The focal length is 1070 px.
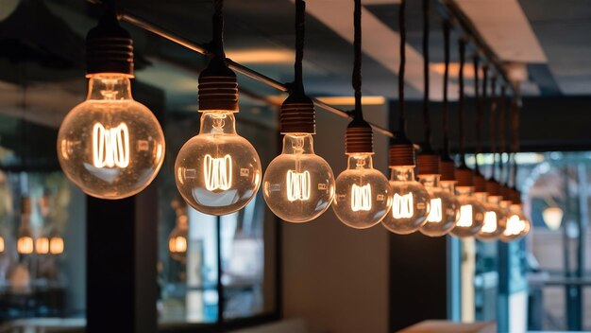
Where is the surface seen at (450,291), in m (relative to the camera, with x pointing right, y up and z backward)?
(1.32, -1.06, -9.06)

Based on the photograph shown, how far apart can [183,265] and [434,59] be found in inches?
82.6

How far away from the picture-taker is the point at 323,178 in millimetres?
2236

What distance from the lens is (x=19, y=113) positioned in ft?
15.4

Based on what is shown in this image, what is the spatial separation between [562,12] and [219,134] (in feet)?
12.5

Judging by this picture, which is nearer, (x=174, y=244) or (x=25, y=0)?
(x=25, y=0)

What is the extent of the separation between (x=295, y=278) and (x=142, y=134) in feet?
25.3

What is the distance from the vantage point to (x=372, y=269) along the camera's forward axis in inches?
360

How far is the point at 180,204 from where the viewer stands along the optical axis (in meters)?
6.44

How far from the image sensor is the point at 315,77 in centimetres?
788

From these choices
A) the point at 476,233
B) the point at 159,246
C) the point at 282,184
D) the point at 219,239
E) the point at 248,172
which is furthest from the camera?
the point at 219,239

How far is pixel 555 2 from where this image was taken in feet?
16.5

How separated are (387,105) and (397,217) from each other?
19.8 feet

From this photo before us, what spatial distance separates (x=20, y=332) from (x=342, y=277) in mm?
4822

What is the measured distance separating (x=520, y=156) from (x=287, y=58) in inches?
223

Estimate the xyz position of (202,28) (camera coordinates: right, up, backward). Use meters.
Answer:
(-0.51, 0.76, -5.89)

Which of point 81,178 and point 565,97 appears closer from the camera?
point 81,178

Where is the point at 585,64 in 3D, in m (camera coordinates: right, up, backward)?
(1.91, 0.67, -7.01)

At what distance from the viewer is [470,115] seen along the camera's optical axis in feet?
28.7

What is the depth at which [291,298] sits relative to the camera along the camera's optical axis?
9.12 m

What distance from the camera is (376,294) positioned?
29.8ft

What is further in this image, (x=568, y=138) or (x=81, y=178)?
(x=568, y=138)

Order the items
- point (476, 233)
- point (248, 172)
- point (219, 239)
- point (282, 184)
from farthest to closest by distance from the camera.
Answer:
point (219, 239) > point (476, 233) > point (282, 184) > point (248, 172)
